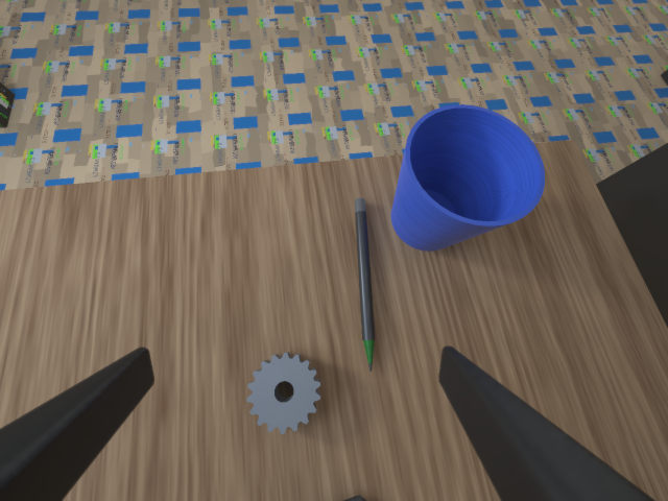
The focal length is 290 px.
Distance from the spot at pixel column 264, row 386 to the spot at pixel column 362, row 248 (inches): 5
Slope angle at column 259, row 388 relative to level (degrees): 0
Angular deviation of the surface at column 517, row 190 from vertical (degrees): 9
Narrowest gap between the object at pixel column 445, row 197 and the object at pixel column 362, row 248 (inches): 1
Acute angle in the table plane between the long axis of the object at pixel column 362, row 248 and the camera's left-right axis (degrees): 88
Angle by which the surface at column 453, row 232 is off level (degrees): 81
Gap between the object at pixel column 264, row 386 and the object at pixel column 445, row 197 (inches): 5
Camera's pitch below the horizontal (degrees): 71
